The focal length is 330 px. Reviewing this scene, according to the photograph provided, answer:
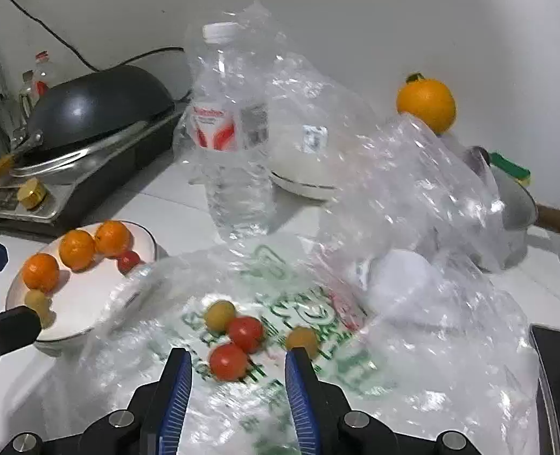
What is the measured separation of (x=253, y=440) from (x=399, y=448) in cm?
15.6

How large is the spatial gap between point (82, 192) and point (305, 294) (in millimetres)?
313

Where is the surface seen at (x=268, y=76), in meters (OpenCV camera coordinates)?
(-0.009, -0.187, 0.379)

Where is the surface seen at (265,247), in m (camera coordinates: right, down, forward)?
(-0.013, 0.018, 0.292)

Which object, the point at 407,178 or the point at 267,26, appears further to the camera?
the point at 267,26

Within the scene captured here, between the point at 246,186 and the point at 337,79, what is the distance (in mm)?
364

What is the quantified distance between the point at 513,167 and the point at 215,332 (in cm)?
55.7

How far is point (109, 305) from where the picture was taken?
0.222 metres

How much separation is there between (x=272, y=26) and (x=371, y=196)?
0.306 metres

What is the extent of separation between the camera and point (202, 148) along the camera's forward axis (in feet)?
1.012

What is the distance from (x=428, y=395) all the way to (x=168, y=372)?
17.6 centimetres

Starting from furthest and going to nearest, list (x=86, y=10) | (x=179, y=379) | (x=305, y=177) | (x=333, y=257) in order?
(x=86, y=10), (x=305, y=177), (x=333, y=257), (x=179, y=379)

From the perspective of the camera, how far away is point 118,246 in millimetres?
326

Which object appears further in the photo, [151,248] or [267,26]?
[267,26]

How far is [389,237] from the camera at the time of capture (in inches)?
9.75

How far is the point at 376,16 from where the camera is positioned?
0.472 metres

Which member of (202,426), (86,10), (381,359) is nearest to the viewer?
(202,426)

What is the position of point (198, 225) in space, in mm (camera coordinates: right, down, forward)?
(-98, -3, 394)

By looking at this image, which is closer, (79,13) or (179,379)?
(179,379)

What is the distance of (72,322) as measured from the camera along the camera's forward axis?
0.259 meters

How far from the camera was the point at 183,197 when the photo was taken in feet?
1.487

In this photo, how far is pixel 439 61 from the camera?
0.478m

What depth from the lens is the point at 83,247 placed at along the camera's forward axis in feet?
1.005
